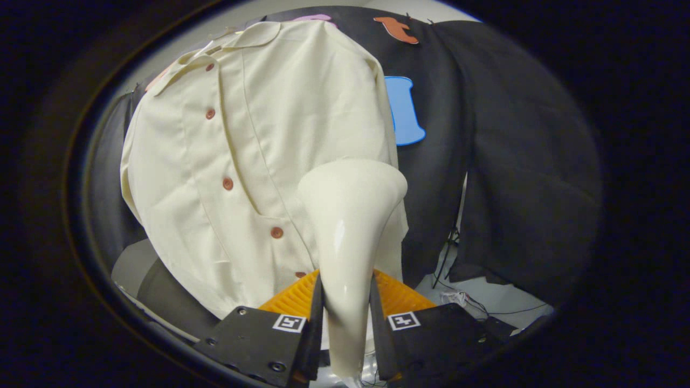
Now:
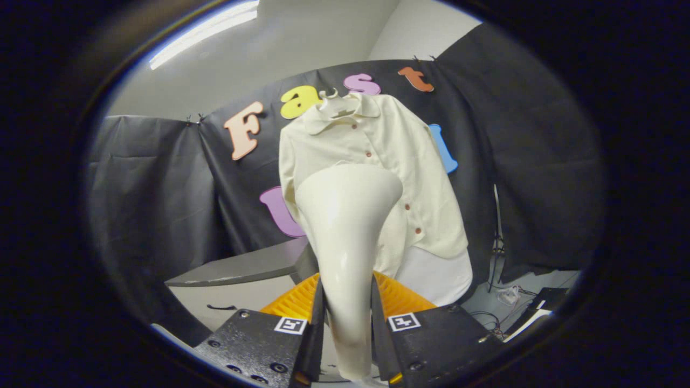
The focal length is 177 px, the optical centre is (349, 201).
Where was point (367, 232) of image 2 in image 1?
moved
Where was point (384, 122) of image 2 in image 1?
[272, 51]
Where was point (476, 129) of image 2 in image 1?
[462, 98]
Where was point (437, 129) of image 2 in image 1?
[406, 83]
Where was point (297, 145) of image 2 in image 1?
[143, 124]
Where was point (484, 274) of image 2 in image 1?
[431, 263]
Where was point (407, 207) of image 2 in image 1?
[277, 231]
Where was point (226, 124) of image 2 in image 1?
out of view
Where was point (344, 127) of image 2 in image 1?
[193, 77]
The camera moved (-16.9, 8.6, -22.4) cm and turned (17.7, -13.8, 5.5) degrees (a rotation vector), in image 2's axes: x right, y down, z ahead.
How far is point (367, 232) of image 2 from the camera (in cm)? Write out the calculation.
Match in image 1: it moved, so can't triangulate
Depth by eye ≈ 12.4 cm
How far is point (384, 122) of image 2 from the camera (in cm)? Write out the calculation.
Match in image 1: (272, 51)
Lens distortion: too large to triangulate
Depth by eye ≈ 42.6 cm
